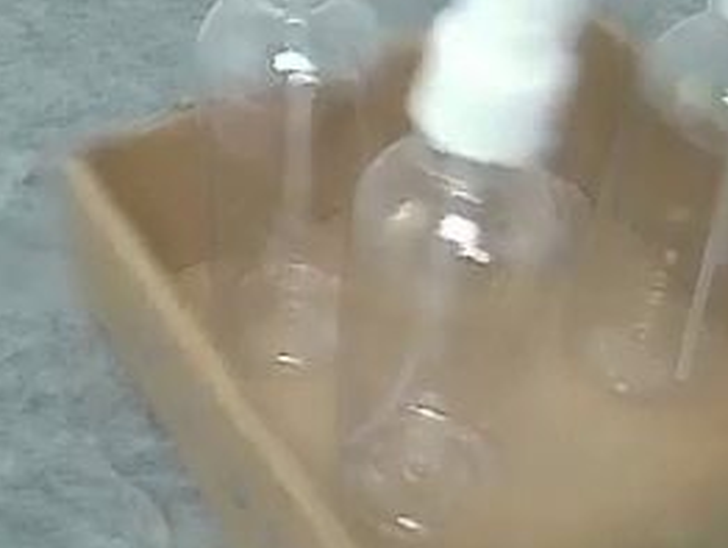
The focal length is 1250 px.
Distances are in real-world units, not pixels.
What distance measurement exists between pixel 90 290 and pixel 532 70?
0.142m

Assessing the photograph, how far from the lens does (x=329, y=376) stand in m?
0.314

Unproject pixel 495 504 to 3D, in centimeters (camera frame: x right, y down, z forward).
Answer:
(3.1, 5.4, 29.2)

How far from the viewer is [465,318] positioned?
0.243 metres

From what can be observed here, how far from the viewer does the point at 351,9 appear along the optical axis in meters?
0.261

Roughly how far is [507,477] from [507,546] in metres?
0.019

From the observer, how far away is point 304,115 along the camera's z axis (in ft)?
0.877

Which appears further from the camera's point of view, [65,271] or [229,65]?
[65,271]

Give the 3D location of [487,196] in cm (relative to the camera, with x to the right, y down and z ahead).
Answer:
(2.2, -1.4, 22.5)

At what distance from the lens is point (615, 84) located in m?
0.344

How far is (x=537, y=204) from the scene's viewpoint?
0.763 ft

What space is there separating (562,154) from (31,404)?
16.6cm

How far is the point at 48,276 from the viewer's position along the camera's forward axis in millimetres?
333

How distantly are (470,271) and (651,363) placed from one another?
11.1 cm

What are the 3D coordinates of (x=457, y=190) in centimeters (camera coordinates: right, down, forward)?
(1.7, -1.5, 22.5)

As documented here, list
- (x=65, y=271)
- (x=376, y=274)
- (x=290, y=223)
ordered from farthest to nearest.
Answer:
(x=65, y=271) > (x=290, y=223) > (x=376, y=274)

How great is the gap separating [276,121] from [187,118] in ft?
0.129

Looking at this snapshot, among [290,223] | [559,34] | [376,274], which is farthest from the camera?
[290,223]

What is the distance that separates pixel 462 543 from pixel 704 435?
73mm

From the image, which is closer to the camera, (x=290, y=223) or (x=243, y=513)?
(x=243, y=513)

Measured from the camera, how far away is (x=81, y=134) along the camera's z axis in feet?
1.238

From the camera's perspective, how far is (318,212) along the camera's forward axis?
11.73 inches

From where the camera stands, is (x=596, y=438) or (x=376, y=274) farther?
(x=596, y=438)
